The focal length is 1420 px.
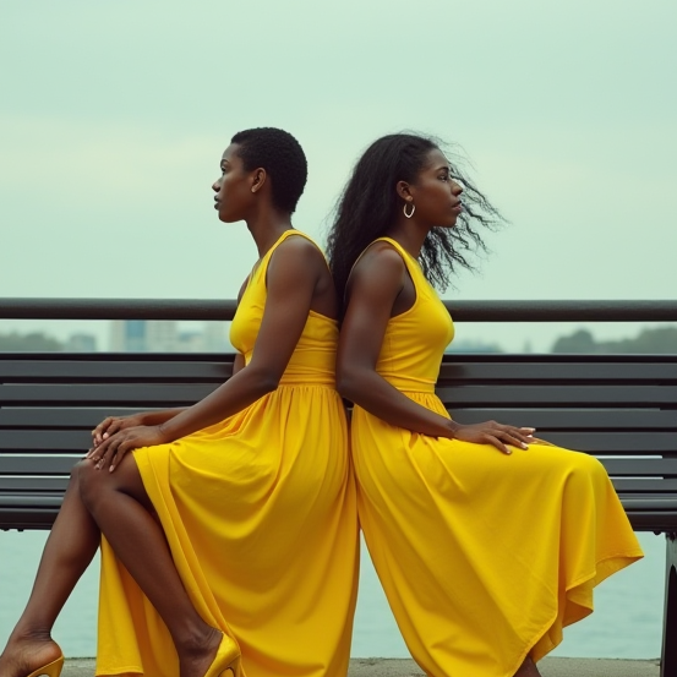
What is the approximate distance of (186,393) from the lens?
14.1ft

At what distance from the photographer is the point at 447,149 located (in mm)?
4307

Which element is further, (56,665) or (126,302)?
(126,302)

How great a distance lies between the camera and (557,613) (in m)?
3.64

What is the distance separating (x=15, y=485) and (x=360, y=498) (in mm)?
1023

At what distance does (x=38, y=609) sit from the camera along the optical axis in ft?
11.7

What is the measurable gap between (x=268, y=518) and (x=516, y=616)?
70 cm

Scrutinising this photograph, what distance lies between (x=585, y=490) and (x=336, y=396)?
2.56 feet

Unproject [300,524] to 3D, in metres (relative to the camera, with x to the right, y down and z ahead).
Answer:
(-0.10, 0.50, 3.83)

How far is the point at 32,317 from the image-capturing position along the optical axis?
4720mm

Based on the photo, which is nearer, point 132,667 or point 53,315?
point 132,667

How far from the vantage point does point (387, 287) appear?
3957 millimetres

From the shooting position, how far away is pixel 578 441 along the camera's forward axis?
427cm

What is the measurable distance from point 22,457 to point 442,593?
4.41 ft

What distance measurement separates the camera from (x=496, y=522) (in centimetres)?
374

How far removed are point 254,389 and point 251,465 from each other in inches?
8.7

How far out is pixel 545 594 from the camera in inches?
143

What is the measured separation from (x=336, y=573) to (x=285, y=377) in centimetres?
57

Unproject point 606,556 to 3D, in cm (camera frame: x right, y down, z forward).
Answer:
(70, 57, 371)

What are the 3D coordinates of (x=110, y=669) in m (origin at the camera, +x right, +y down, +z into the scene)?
(-0.59, 0.85, 3.62)

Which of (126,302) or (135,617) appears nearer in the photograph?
(135,617)
